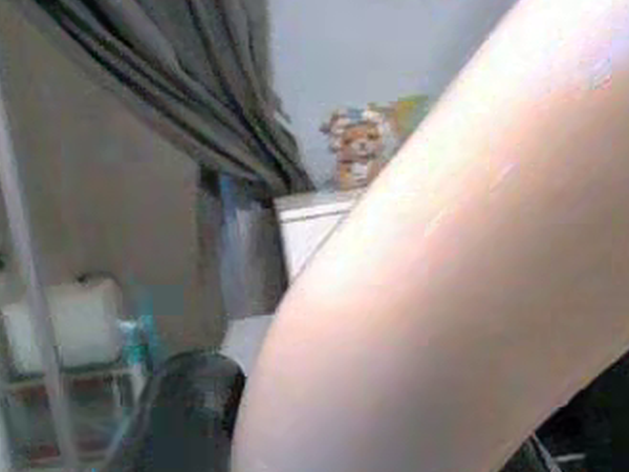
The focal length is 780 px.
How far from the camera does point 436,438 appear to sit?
2.30 inches

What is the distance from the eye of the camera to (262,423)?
6.2 cm

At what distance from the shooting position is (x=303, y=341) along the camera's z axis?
0.060 meters

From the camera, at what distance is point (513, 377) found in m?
0.059

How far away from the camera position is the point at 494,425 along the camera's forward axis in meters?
0.059

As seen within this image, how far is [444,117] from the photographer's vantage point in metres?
0.062

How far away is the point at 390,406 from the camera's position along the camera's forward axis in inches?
2.27

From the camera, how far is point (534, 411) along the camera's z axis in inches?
2.41
